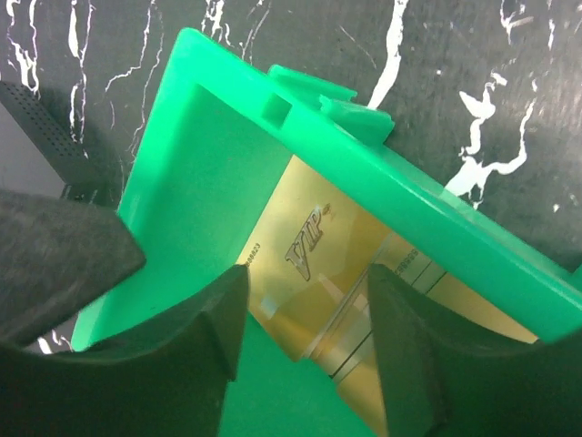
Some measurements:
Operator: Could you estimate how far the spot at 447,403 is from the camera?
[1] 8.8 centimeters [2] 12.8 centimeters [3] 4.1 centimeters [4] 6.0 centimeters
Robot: 4
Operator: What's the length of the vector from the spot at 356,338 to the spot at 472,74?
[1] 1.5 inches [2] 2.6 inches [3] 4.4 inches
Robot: 3
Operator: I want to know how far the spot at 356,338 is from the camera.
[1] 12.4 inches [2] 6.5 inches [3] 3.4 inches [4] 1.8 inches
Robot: 2
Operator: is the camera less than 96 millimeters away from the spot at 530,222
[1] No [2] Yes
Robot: 1
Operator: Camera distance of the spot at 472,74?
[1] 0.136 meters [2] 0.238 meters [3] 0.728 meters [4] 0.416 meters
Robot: 1
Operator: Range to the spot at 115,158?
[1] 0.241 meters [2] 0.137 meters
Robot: 1
